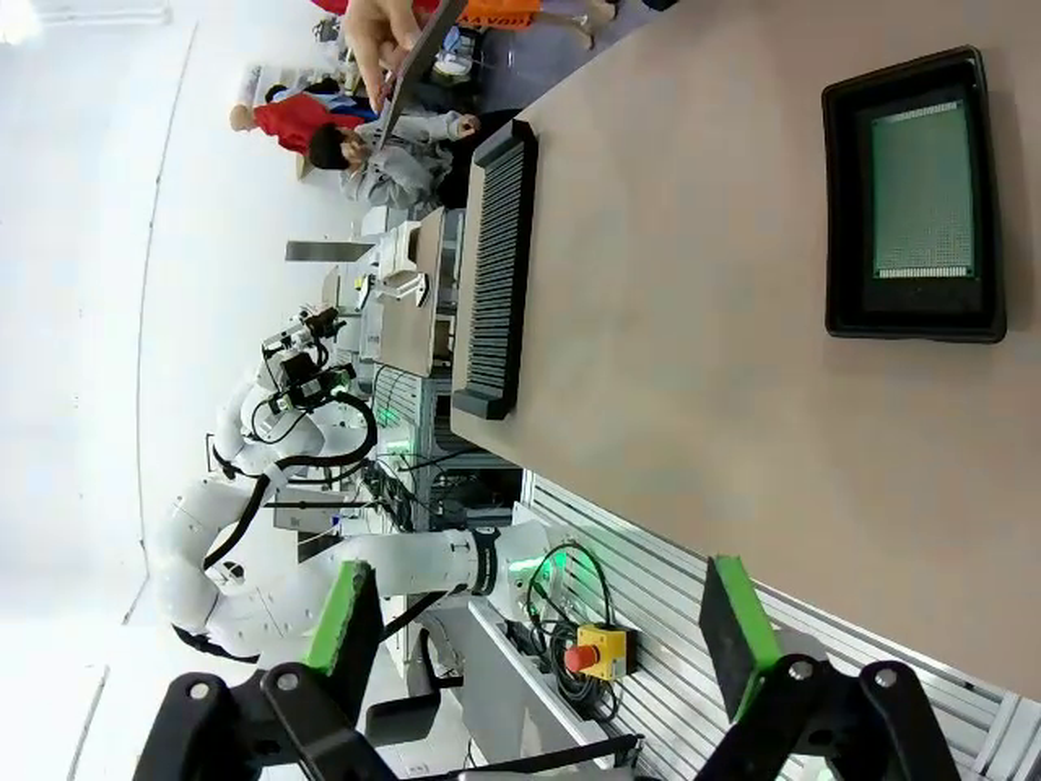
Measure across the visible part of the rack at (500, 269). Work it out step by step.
Actual size ≈ 47.7 cm
Opposite edges: (483, 417), (509, 123)
Apparent size = √((509 - 483)² + (417 - 123)²) = 295 px
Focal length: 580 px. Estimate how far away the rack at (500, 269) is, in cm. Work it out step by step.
Distance from the camera = focal length × actual size / apparent size = 580 × 47.7 / 295 = 93.8 cm
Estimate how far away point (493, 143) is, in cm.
93.5
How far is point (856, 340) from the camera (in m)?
0.37
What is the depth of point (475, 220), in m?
1.13
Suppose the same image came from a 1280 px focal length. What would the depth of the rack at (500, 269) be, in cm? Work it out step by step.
Distance from the camera = focal length × actual size / apparent size = 1280 × 47.7 / 295 = 207.0 cm
